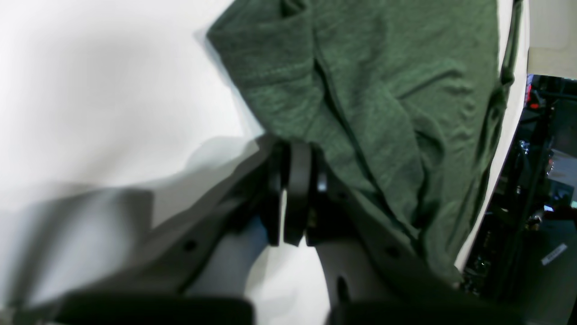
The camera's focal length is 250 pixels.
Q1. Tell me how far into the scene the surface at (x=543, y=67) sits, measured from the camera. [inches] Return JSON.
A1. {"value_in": 25.4}

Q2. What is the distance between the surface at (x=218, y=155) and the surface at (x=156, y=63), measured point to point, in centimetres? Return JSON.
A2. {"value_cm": 4.0}

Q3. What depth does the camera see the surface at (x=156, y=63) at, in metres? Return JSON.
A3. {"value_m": 0.081}

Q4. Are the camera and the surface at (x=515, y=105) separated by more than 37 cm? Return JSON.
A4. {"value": true}

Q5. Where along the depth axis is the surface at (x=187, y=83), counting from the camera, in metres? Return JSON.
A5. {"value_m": 0.089}

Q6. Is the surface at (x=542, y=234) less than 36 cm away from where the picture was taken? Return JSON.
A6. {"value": false}

